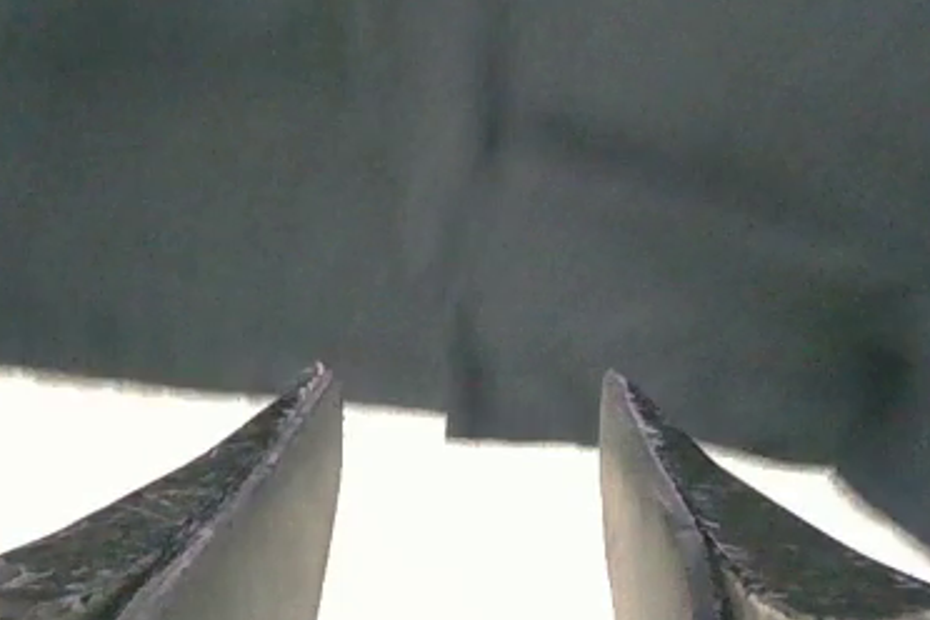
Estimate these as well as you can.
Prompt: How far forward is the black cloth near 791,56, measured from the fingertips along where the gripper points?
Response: Looks like 4.0 inches.

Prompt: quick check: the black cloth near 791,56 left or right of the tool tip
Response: Right!

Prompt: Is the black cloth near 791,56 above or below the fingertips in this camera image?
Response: The black cloth near 791,56 appears above the fingertips in the camera image.

